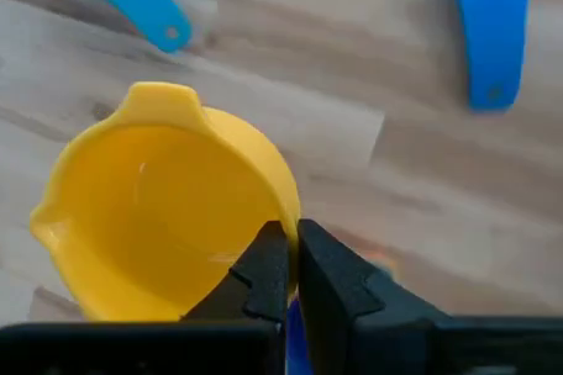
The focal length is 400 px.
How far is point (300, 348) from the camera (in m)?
0.241
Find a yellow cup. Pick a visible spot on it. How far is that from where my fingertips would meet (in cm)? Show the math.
Where the fingertips would meet: pixel (292, 237), depth ≈ 10.9 cm
Yellow cup: pixel (170, 184), depth ≈ 13.7 cm
Forward = object depth - fingertip depth = 13.7 - 10.9 = 2.8 cm
Right of the fingertips ≈ -3.9 cm
Down from the fingertips ≈ -1.3 cm
Straight-line distance = √(forward² + right² + down²) = √(2.8² + (-3.9)² + (-1.3)²) = 5.0 cm
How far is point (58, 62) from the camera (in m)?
0.328
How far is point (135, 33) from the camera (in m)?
0.316
